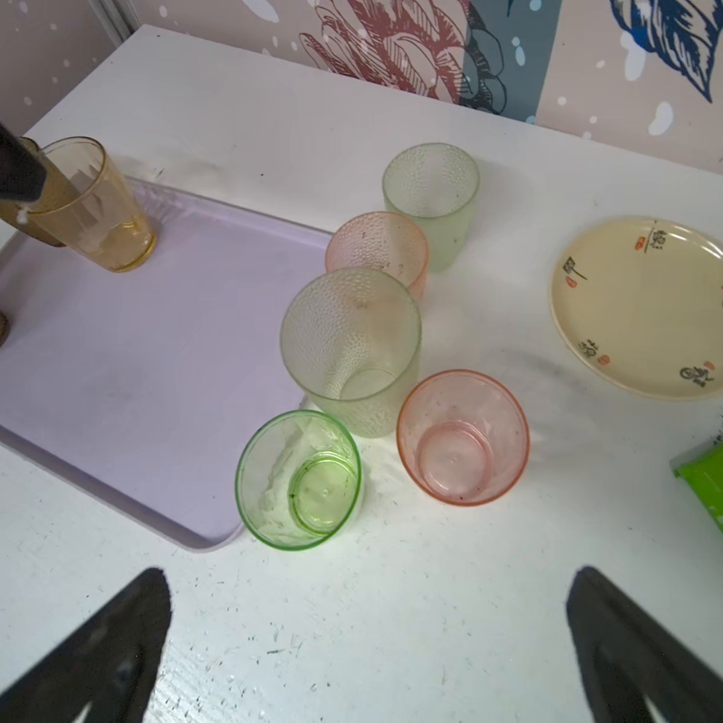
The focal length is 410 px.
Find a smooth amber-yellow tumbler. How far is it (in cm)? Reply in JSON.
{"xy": [99, 206], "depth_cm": 34.3}
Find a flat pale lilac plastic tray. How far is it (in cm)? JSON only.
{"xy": [119, 375], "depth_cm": 36.2}
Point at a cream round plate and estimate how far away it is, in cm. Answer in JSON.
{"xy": [660, 306], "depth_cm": 32.5}
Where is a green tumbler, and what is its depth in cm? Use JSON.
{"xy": [300, 481], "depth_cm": 30.5}
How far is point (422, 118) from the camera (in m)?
0.449
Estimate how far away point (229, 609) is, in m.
0.278
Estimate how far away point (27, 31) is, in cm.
55.1
